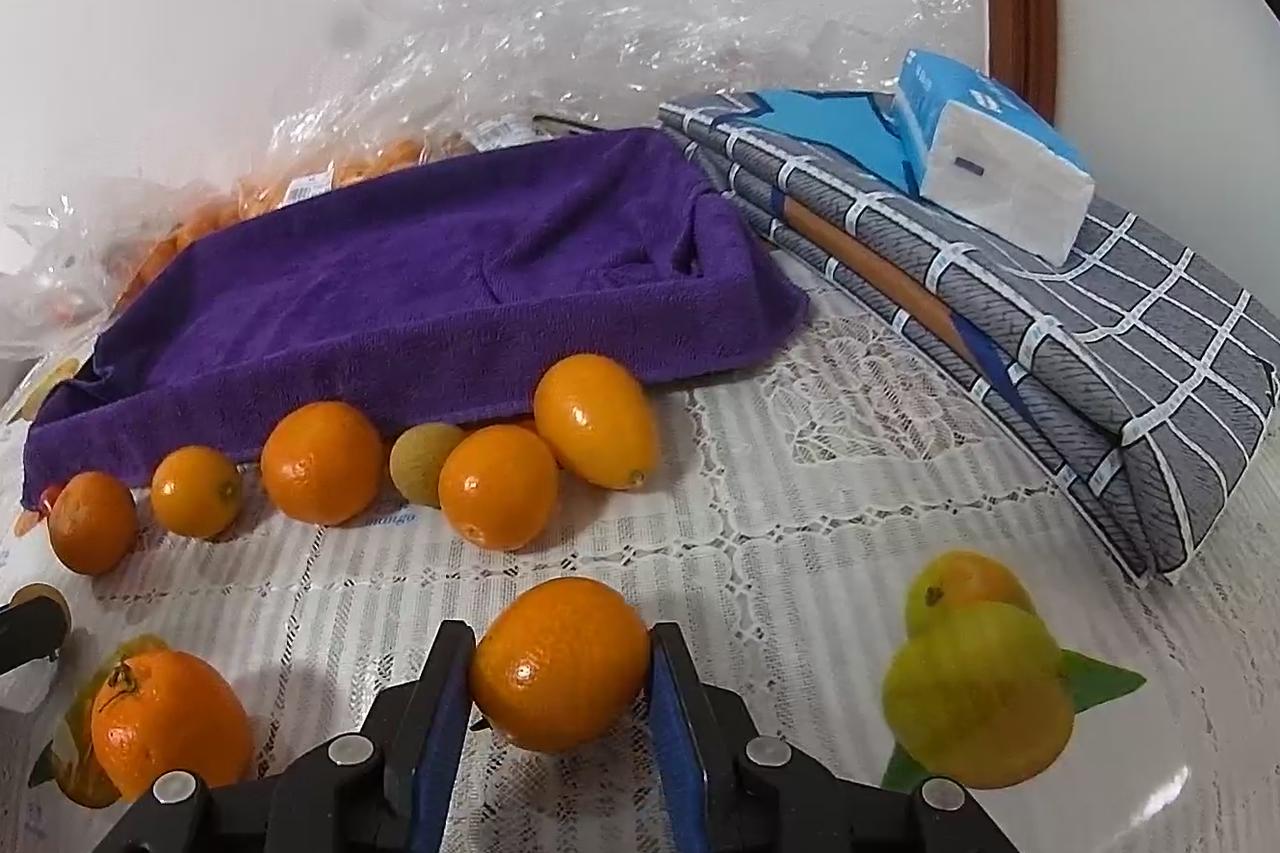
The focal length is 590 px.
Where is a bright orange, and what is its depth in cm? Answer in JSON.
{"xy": [561, 660], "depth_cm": 10.0}
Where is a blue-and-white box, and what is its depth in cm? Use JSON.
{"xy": [983, 157], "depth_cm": 18.3}
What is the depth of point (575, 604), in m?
0.108
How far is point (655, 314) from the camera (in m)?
0.172
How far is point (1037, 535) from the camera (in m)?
0.128
